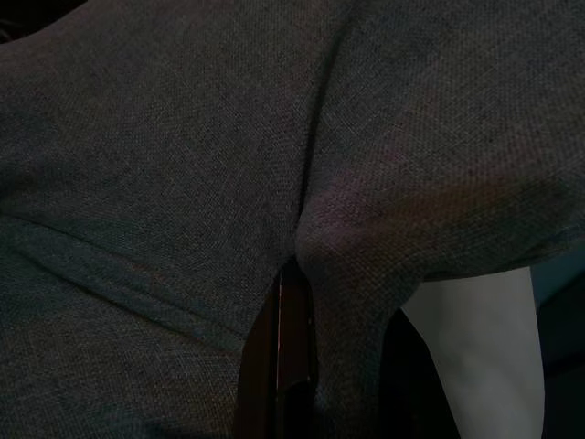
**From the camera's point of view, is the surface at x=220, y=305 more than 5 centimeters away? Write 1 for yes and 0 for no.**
1

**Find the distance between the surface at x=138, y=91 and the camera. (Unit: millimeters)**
Approximately 111 millimeters.

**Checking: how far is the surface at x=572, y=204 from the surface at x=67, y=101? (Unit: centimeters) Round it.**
Approximately 13 centimeters.

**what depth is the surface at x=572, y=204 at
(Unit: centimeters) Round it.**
Approximately 6 centimeters.

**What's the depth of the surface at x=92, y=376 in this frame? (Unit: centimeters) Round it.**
Approximately 10 centimeters.

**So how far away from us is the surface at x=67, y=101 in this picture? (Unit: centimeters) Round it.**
Approximately 12 centimeters.

